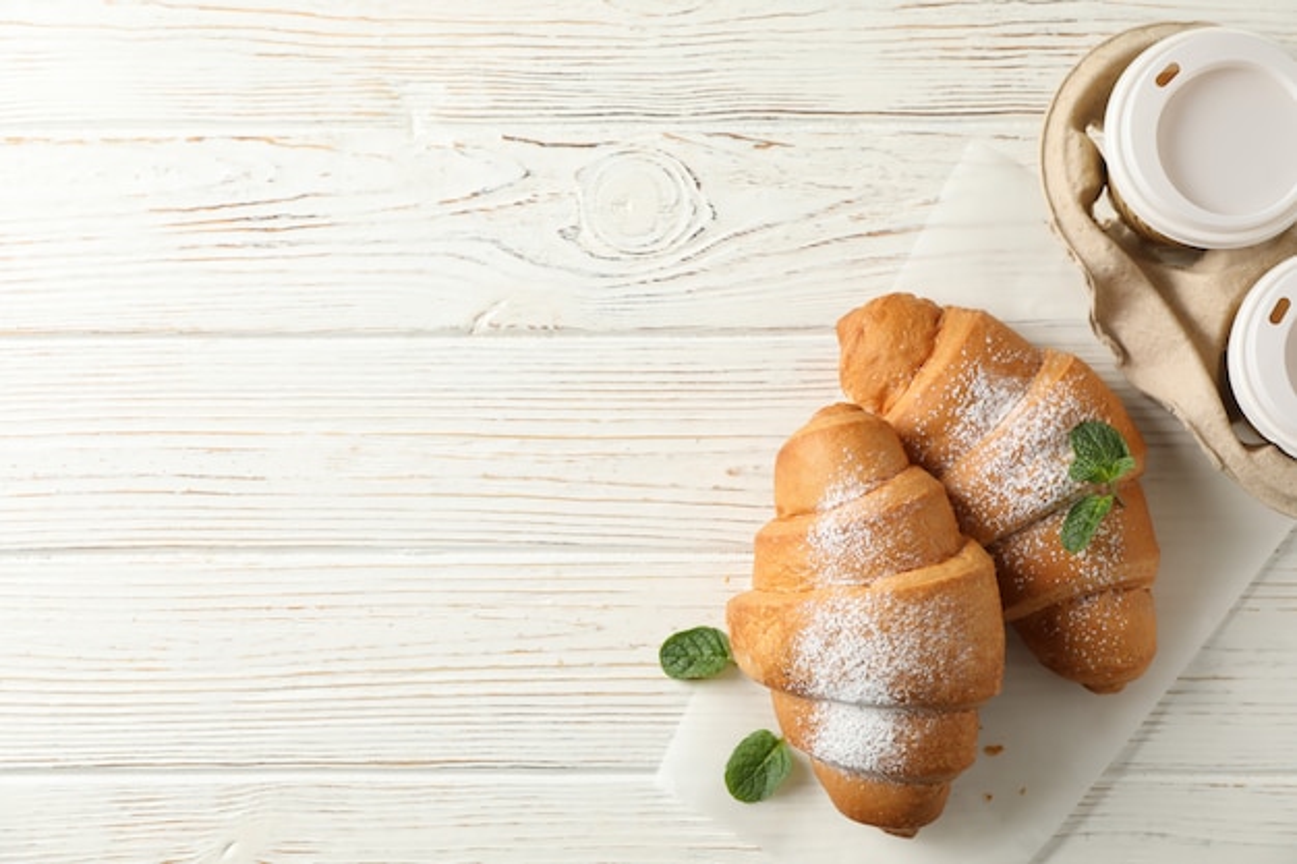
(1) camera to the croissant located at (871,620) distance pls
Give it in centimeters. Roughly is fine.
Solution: 78 cm
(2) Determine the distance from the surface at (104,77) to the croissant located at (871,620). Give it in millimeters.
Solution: 397 mm
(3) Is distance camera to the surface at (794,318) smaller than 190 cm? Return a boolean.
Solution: true
